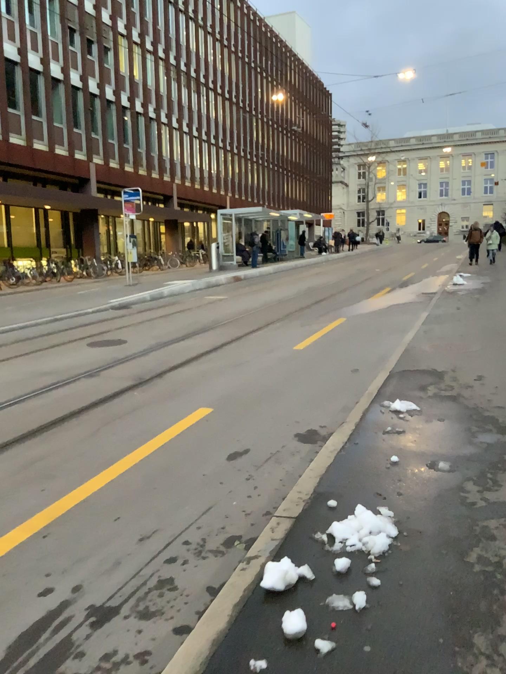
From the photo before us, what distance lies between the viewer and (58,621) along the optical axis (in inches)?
97.5

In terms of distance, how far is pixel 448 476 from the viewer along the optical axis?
3426mm

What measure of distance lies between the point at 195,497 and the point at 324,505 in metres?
0.88

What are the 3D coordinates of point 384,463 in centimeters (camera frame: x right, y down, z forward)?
(88, 88, 371)

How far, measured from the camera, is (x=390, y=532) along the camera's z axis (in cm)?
283

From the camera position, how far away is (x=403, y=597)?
234 centimetres

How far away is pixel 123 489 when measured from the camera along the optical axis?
3758 mm

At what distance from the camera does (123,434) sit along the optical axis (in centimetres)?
484

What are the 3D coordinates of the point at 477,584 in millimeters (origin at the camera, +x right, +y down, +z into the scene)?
(957, 1085, 2389)

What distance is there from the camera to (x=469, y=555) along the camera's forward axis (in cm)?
259

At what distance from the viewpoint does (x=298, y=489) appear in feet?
11.5

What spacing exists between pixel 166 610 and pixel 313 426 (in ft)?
8.12

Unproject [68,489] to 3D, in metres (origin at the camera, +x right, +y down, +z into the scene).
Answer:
(-1.23, 1.08, 3.78)

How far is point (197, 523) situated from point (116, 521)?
0.50 meters

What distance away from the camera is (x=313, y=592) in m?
2.40

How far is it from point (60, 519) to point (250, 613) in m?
1.55
